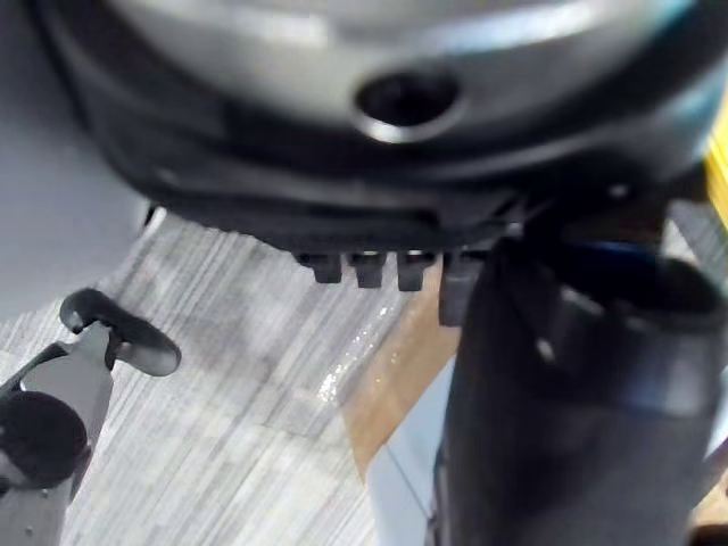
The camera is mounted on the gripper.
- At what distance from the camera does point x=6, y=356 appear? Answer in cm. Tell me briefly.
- Close to 52.2 cm.
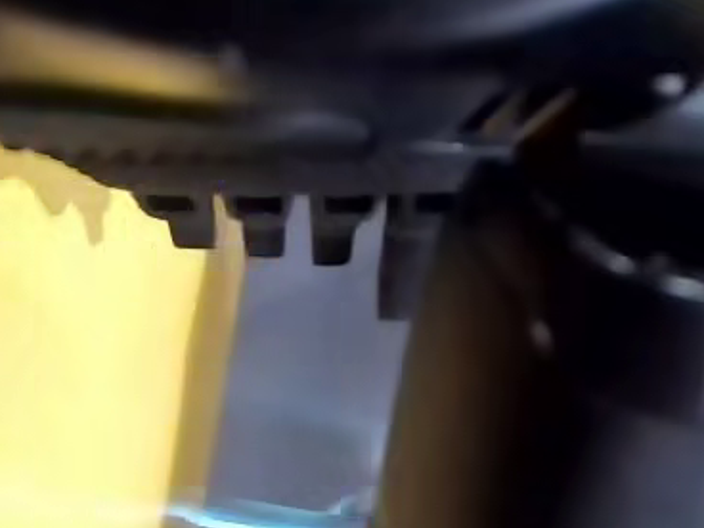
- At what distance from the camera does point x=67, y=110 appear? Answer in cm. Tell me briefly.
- Close to 6.0 cm.
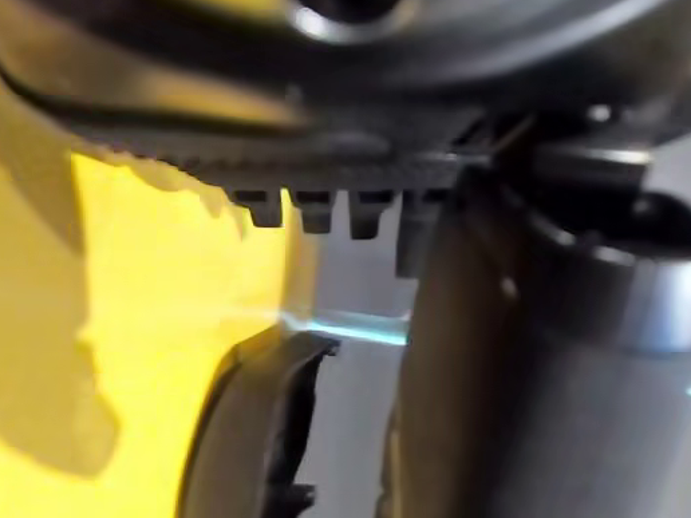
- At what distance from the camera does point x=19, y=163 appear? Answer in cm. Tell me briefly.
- Close to 9.9 cm.
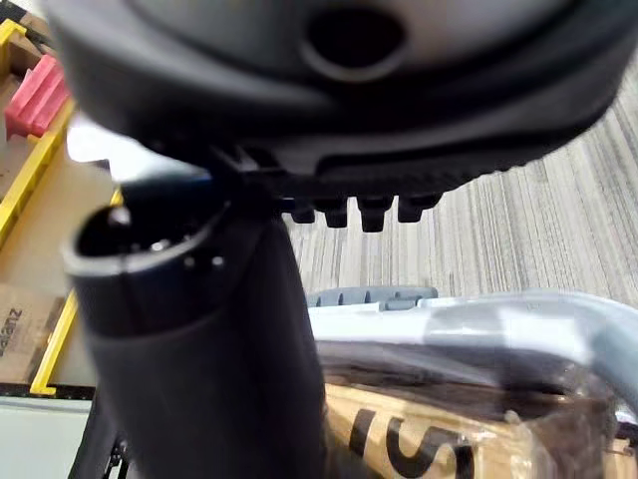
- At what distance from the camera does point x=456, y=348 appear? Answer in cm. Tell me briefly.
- Close to 10.5 cm.
